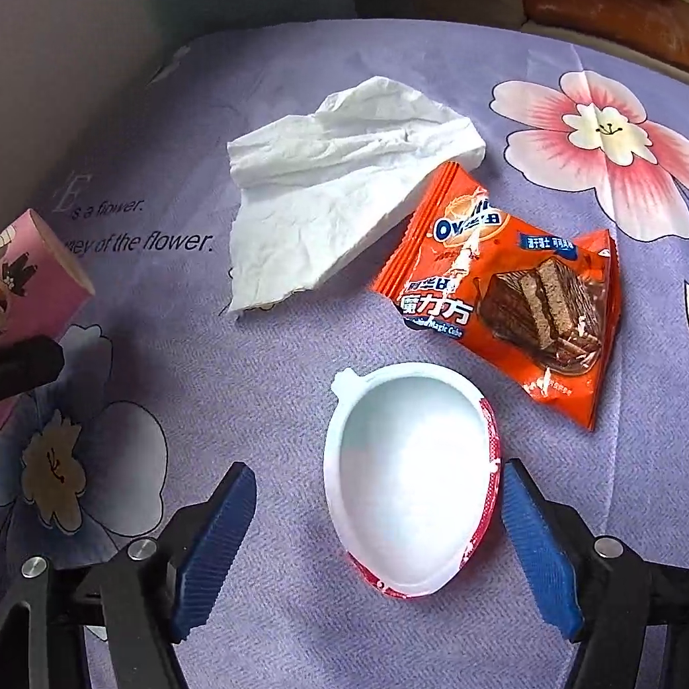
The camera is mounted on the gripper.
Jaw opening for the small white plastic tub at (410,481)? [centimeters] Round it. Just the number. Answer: 5
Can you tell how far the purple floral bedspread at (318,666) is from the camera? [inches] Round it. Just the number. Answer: 5
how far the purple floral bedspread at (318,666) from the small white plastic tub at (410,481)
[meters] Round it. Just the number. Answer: 0.08
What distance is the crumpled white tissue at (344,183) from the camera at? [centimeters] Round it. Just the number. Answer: 18
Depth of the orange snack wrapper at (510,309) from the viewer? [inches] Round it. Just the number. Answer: 5
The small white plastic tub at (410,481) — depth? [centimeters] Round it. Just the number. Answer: 12
